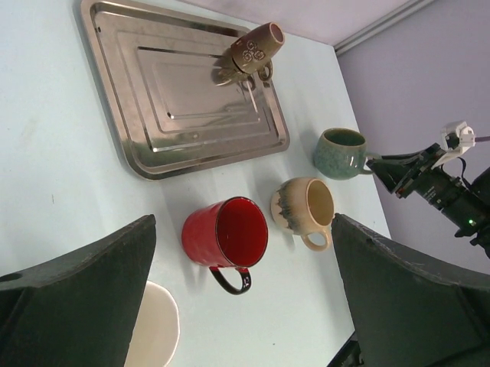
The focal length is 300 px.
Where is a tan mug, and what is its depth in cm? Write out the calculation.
Position in the image: (253, 51)
Opposite edges: (246, 73), (264, 25)
Size in the image = √((264 - 246)² + (73 - 25)²) = 51 px
Real size ≈ 8.9 cm
Depth = focal length × real size / size in the image = 300 × 8.9 / 51 = 52.4 cm
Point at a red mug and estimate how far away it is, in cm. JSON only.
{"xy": [225, 235], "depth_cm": 44.6}
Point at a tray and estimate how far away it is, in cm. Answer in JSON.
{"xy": [182, 124], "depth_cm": 44.9}
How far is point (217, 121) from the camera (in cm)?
50.1
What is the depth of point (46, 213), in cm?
30.9
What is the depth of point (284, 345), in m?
0.502
